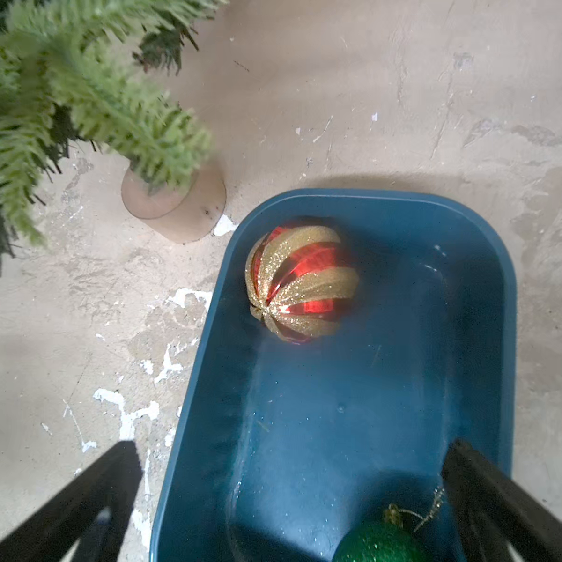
1. distance left right from fingers to the red-and-gold striped ornament located at <301, 277>? (Unit: centimeters)
0.6 right
2. Along the gripper frame's vertical axis, how far is the red-and-gold striped ornament located at <301, 277> from where the gripper points? (Unit: centimeters)
0.8 up
3. What is the projected distance from the fingertips to the red-and-gold striped ornament located at <301, 277> along the approach direction? (Unit: centimeters)
10.0
